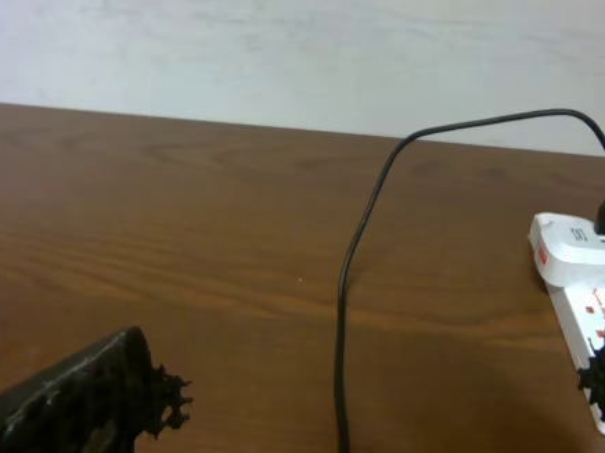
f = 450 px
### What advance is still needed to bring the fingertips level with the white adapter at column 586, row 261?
20.2 cm.

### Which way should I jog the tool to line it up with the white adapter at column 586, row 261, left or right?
Right.

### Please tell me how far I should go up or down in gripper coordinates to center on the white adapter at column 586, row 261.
Down 10.0 cm.

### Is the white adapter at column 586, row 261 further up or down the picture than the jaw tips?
Up.

